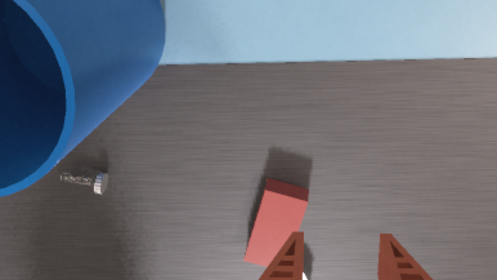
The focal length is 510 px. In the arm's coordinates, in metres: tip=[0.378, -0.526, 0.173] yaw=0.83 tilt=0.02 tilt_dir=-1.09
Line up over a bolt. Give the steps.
Bolt: pixel (89, 181)
Going straight down, the gripper lands at: (332, 113)
Offset right in the image: about -0.138 m
Offset up in the image: about -0.041 m
Image right, in the arm's axes = (cos(yaw), sin(yaw)) = (cos(0.83), sin(0.83)) = (0.675, 0.738)
Image up, in the arm's axes = (-sin(yaw), cos(yaw)) = (-0.738, 0.675)
Move = offset right * image right + offset up * image up = -0.138 * (0.675, 0.738) + (-0.041) * (-0.738, 0.675) = (-0.063, -0.130) m
Goal = tip + move = (0.378, -0.526) + (-0.063, -0.130) = (0.315, -0.656) m
Distance to move = sqrt((-0.063)^2 + (-0.130)^2) = 0.144 m
Already lined up (within 0.02 m)? 0.144 >= 0.02, so no
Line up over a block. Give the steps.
Block: pixel (276, 221)
Going straight down, the gripper lands at: (332, 113)
Offset right in the image: about -0.031 m
Offset up in the image: about -0.061 m
Image right, in the arm's axes = (cos(yaw), sin(yaw)) = (cos(0.83), sin(0.83)) = (0.675, 0.738)
Image up, in the arm's axes = (-sin(yaw), cos(yaw)) = (-0.738, 0.675)
Move = offset right * image right + offset up * image up = -0.031 * (0.675, 0.738) + (-0.061) * (-0.738, 0.675) = (0.024, -0.064) m
Goal = tip + move = (0.378, -0.526) + (0.024, -0.064) = (0.402, -0.590) m
Distance to move = sqrt(0.024^2 + (-0.064)^2) = 0.068 m
Already lined up (within 0.02 m)? 0.068 >= 0.02, so no
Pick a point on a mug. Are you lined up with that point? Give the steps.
Mug: pixel (88, 41)
Going straight down, the gripper lands at: (332, 113)
Offset right in the image: about -0.092 m
Offset up in the image: about 0.059 m
Image right, in the arm's axes = (cos(yaw), sin(yaw)) = (cos(0.83), sin(0.83)) = (0.675, 0.738)
Image up, in the arm's axes = (-sin(yaw), cos(yaw)) = (-0.738, 0.675)
Move = offset right * image right + offset up * image up = -0.092 * (0.675, 0.738) + 0.059 * (-0.738, 0.675) = (-0.106, -0.028) m
Goal = tip + move = (0.378, -0.526) + (-0.106, -0.028) = (0.272, -0.554) m
Distance to move = sqrt((-0.106)^2 + (-0.028)^2) = 0.110 m
Lined up (within 0.02 m)? 0.110 >= 0.02, so no
